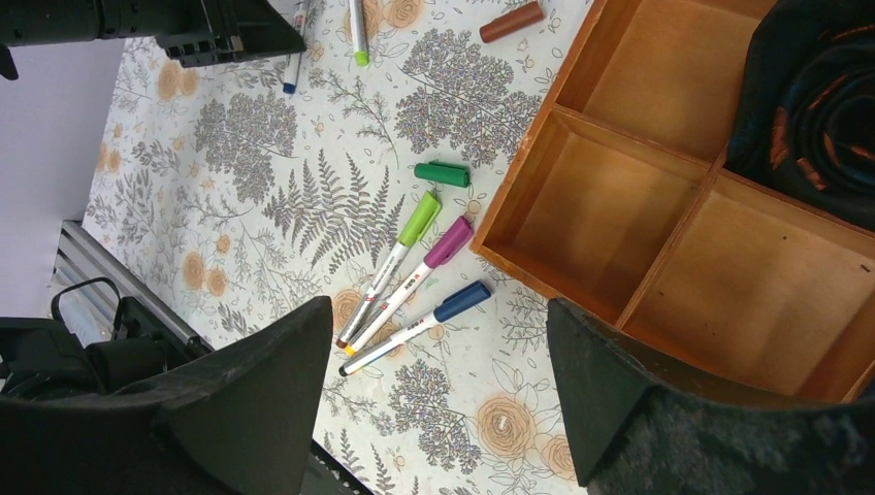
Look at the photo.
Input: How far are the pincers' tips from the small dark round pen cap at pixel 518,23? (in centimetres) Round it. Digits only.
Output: 22
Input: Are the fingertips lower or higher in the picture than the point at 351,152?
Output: lower
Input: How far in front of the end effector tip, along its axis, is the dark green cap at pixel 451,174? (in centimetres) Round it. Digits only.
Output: 15
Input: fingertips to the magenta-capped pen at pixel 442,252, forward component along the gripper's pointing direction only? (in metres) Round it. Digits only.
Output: 0.11
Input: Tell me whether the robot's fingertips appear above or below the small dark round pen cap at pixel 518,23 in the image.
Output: below
